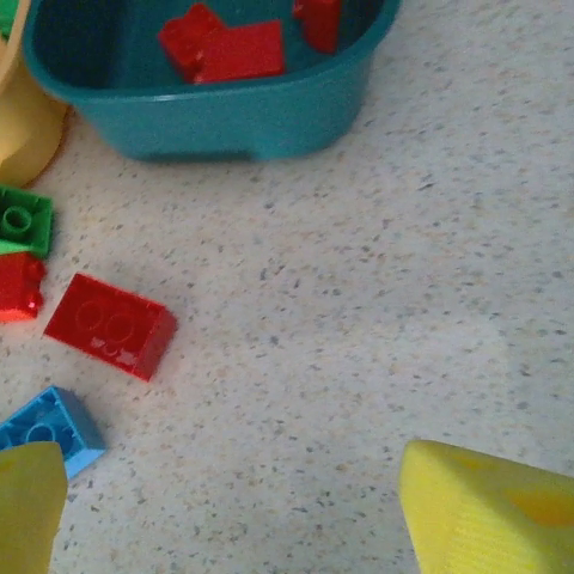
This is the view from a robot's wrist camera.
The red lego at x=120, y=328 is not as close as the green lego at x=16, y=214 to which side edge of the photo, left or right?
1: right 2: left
2
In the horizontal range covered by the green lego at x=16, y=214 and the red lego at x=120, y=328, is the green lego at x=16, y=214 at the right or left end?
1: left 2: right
1
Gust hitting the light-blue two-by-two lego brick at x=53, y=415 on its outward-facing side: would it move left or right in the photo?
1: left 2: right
2
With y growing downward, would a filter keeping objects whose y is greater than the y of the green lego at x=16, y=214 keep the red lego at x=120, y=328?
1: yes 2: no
1
